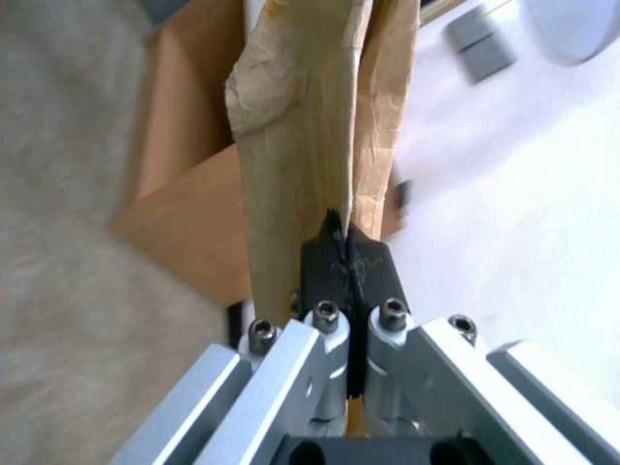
Query: Which one is farther, camera-wise: the spot at [118, 298] or the spot at [10, 345]?
a. the spot at [118, 298] b. the spot at [10, 345]
Result: a
Query: Estimate how far from the lens the spot at [15, 155] is.
a. 28.0 inches b. 15.2 inches
Result: b
Query: From this vantage point, how far off is the spot at [159, 59]?
a. 190.7 inches b. 25.7 inches c. 50.1 inches d. 97.7 inches
Result: b
Query: How much is the distance from the spot at [163, 241] to the spot at [159, 59]?
a. 5.7 inches b. 12.3 inches
Result: b
Query: Could you work out the distance between the spot at [566, 86] and the spot at [15, 155]?
a. 19.4 inches b. 35.0 inches
Result: b
Query: I want to know how far the spot at [10, 32] is from the spot at [10, 345].
a. 21.5 inches b. 12.5 inches
Result: b
Query: Depth to the spot at [566, 86], please.
a. 23.3 inches b. 12.4 inches
Result: a
Query: Please report the distance between the lens and the spot at [163, 241].
a. 21.2 inches b. 31.5 inches c. 14.3 inches d. 9.7 inches
Result: a
